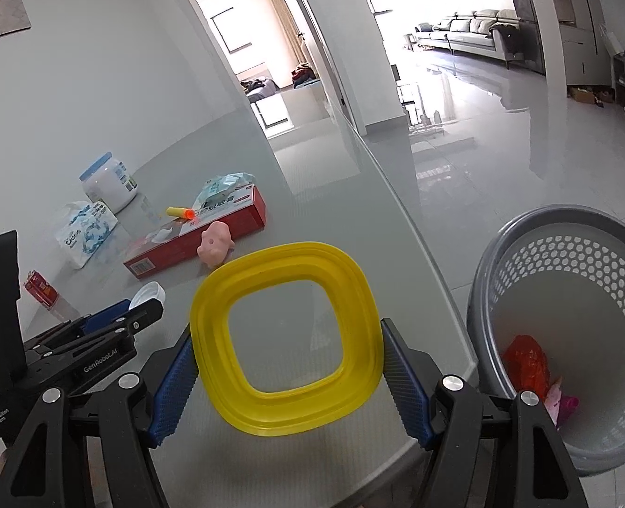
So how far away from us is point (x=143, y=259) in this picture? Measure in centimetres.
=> 33.5 cm
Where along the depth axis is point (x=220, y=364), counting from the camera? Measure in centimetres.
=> 10.2 cm
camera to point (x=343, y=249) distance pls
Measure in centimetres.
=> 26.8 cm
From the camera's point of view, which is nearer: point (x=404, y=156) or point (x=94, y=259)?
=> point (x=94, y=259)
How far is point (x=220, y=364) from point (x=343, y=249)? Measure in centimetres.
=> 18.4 cm
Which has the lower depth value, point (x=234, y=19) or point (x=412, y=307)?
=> point (x=412, y=307)
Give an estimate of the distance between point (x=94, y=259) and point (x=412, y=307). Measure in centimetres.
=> 63.4 cm
